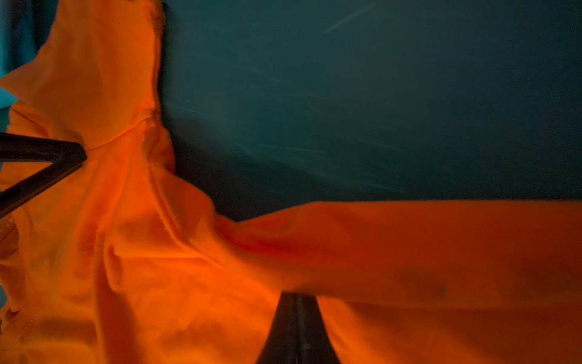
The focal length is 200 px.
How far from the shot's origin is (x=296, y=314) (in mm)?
69

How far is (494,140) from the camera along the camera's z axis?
0.257 feet

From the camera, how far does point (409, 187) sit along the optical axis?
89 mm

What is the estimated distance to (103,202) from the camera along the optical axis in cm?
15.8

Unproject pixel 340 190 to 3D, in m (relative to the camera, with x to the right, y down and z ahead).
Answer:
(0.024, 0.007, 0.100)

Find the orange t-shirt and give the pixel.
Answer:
(409, 251)

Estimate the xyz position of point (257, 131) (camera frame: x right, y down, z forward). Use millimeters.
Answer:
(-19, -23, 117)

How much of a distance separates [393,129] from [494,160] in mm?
38

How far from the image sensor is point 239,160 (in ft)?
0.401

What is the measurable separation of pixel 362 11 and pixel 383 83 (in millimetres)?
34

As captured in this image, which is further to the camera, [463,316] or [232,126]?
[232,126]

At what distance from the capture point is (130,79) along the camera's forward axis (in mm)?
152

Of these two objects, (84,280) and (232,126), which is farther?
(84,280)

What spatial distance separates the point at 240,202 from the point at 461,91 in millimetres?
117

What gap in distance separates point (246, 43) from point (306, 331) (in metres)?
0.134

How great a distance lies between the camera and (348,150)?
0.099 metres

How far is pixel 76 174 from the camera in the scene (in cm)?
17.2
